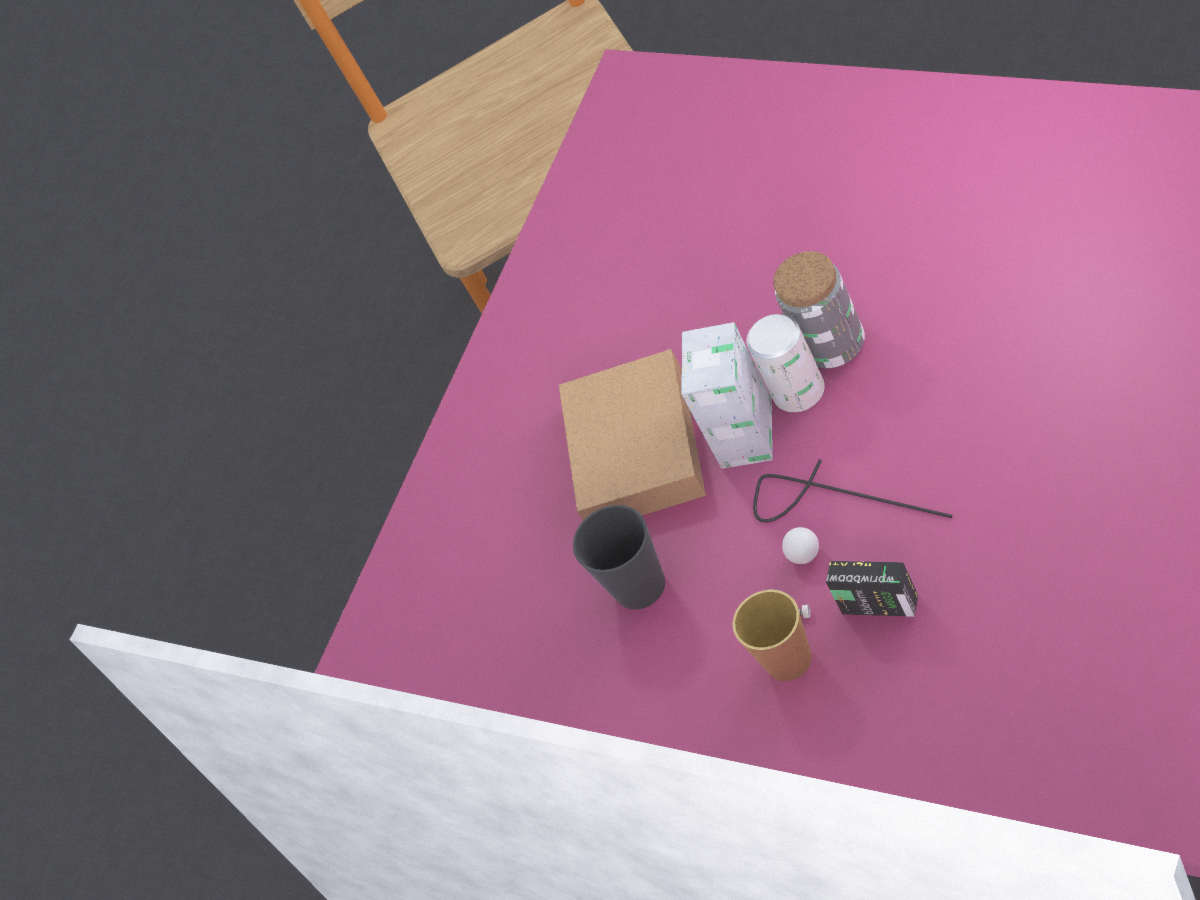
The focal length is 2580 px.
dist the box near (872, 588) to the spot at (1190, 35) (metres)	1.9
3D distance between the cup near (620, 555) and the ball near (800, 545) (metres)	0.2
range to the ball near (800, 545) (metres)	3.0
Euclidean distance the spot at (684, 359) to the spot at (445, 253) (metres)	1.1
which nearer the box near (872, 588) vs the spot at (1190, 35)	box near (872, 588)
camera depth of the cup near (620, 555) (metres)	3.1
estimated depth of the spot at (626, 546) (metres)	3.1
